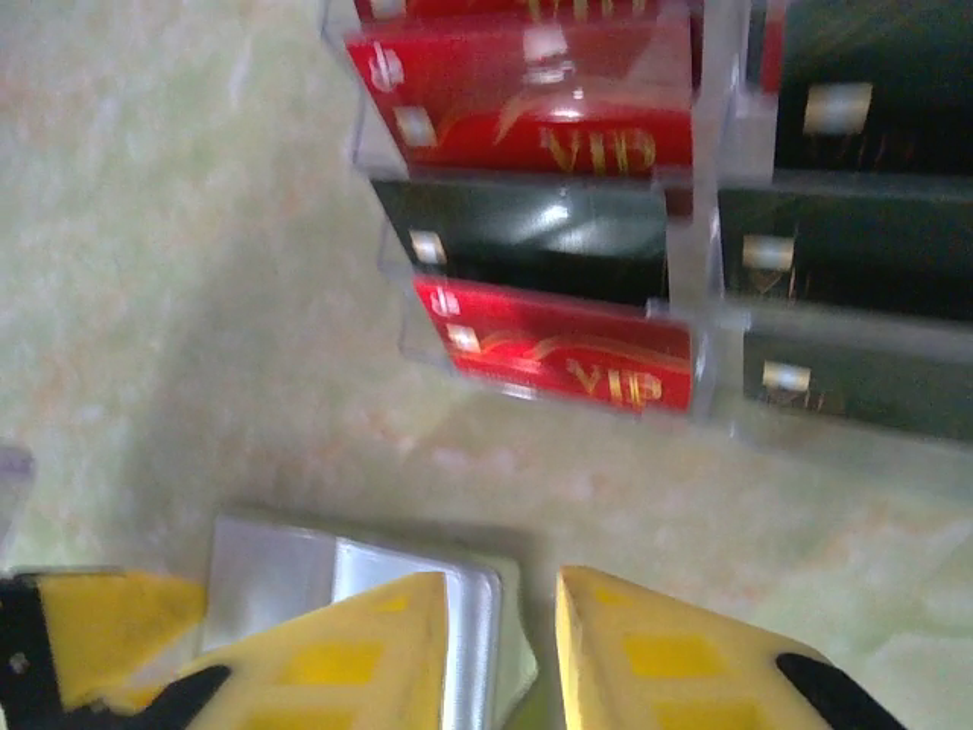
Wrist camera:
Operator: left or right for the red card near <563, 345>
A. left B. right
Robot: B
Operator: Are my fingertips within 20 centimeters of the thin reddish credit card near <488, 92>?
A. No B. Yes
Robot: B
Operator: How far does the arm still need to advance before the fingertips are even with the red card near <563, 345>?
A. 40.3 centimeters B. 83.4 centimeters C. 9.4 centimeters D. 19.5 centimeters
Robot: C
